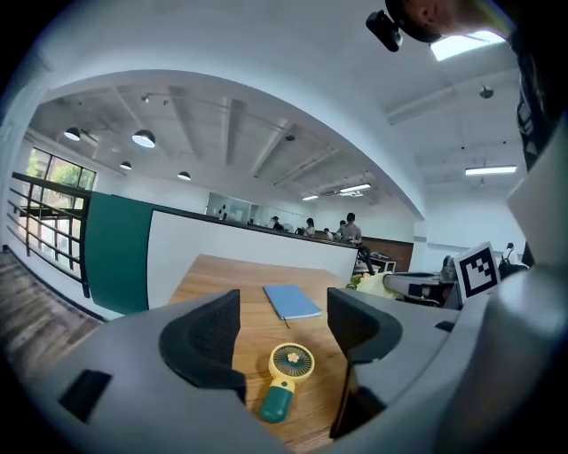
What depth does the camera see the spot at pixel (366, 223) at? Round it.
476 cm
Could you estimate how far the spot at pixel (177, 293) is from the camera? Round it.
32 cm
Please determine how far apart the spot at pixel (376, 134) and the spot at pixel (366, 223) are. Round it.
384 cm
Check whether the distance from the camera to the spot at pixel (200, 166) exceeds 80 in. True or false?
true
